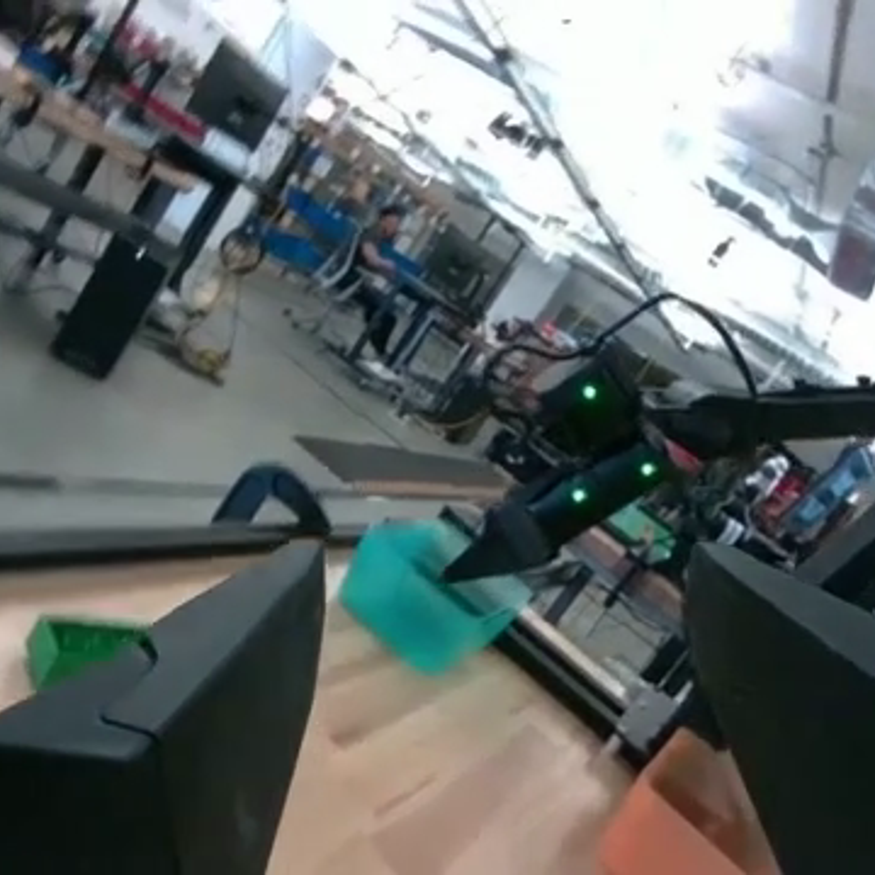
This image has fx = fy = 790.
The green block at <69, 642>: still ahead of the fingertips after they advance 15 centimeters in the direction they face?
Yes.
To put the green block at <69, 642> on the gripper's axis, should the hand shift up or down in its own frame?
Move down.
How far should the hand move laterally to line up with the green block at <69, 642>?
About 20.0 centimeters to the left, I think.
